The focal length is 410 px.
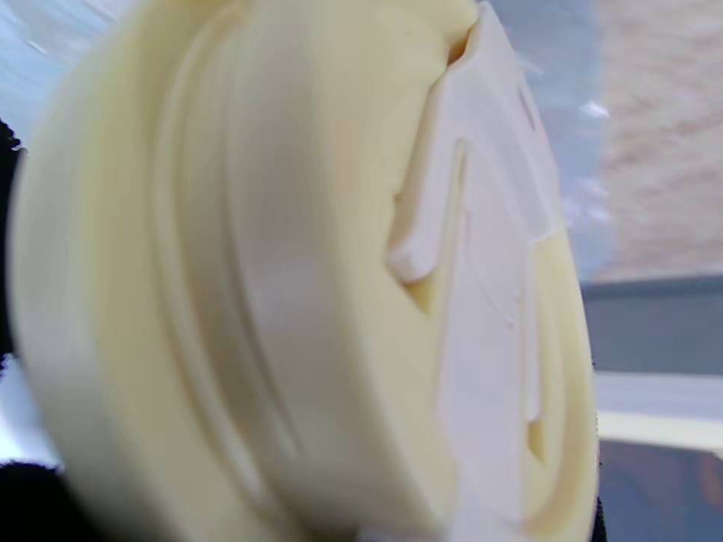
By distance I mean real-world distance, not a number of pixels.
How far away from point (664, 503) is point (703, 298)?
158mm

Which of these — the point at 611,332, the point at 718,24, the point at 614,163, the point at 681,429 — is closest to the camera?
the point at 718,24

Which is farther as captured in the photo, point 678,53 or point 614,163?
point 614,163

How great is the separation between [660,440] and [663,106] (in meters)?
0.241

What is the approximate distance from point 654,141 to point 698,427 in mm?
215

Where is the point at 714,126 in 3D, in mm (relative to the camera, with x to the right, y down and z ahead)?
(162, -66, 204)

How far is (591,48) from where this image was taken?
0.171 meters

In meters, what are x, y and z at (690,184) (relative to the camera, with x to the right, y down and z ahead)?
(0.182, -0.048, 0.245)

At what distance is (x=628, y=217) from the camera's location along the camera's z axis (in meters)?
0.285

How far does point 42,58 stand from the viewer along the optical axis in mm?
194

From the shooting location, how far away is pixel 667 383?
32.7 centimetres

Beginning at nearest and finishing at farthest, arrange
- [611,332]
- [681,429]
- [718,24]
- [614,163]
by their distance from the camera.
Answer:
1. [718,24]
2. [614,163]
3. [681,429]
4. [611,332]

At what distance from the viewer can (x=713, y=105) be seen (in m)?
0.192

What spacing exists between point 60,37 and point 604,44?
0.771 feet

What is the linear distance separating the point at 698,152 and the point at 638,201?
4.8cm

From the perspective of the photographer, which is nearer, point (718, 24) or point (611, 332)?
point (718, 24)

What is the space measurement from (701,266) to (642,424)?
0.130 metres

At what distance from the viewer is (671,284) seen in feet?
1.179

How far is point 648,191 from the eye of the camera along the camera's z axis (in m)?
0.256

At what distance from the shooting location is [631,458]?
1.030 ft

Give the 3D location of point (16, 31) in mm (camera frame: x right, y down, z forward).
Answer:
(-162, -112, 180)

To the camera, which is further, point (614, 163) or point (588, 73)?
point (614, 163)

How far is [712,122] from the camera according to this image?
0.202 metres
